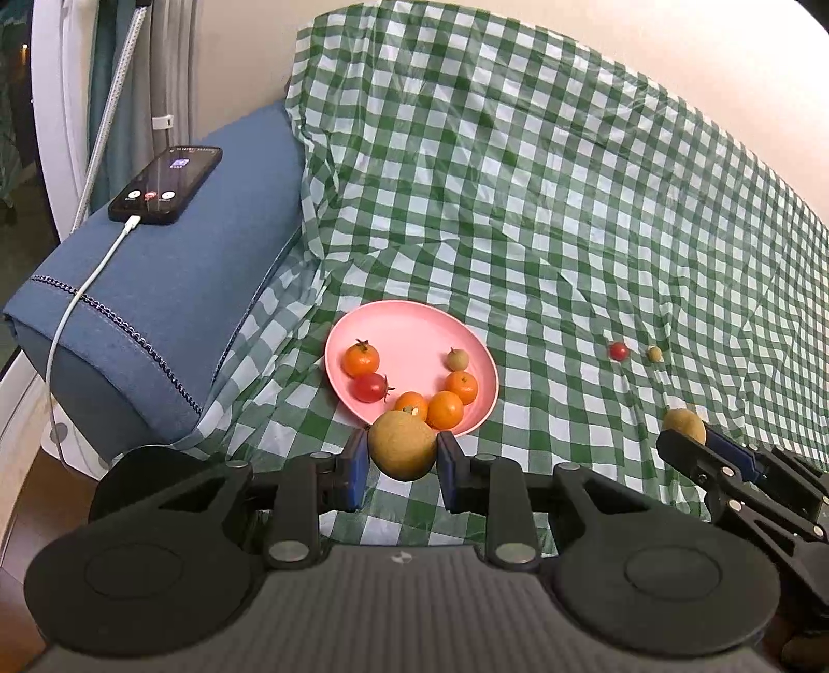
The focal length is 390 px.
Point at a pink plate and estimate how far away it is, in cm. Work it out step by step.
Pixel: (413, 335)
Edges: (324, 353), (497, 377)
Size in pixels = √((497 − 324)² + (377 − 353)²) = 175 px
True size ≈ 20.0 cm
Distance from the camera = focal length × true size / size in pixels = 390 × 20.0 / 175 = 44.6 cm
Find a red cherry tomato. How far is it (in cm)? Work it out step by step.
Pixel: (369, 389)
Edges: (352, 393), (387, 382)
Size in pixels = √((387 − 352)² + (393 − 382)²) = 37 px
True size ≈ 3.8 cm
Distance from the camera = focal length × true size / size in pixels = 390 × 3.8 / 37 = 40.1 cm
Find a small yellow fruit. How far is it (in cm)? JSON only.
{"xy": [401, 442], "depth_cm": 13.4}
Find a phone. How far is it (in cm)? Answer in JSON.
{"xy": [162, 190], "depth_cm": 29.4}
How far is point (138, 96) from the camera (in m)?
0.535
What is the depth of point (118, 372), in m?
0.208
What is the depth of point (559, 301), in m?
0.610
